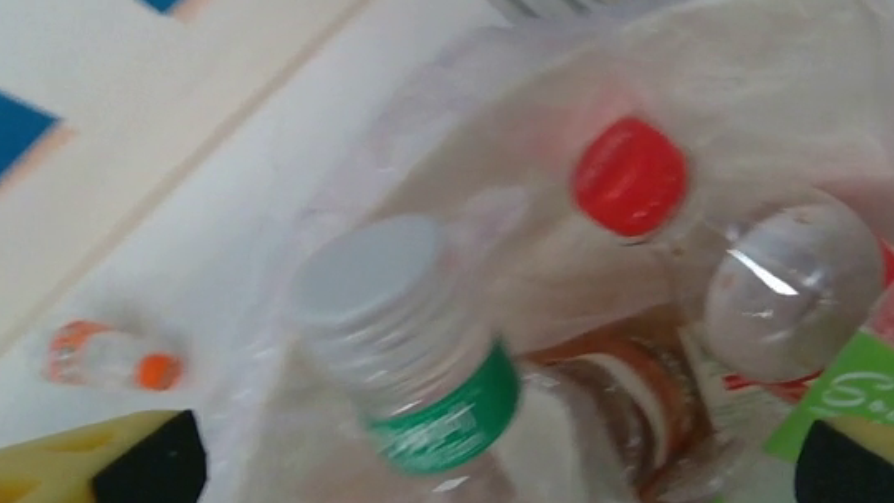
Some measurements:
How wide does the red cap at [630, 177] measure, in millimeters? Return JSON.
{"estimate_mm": 30}
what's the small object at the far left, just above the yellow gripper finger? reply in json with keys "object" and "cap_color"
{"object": "small bottle", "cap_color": "orange"}
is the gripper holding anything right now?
no, the gripper's fingers are open with nothing held between them.
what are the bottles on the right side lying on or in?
a clear plastic bag
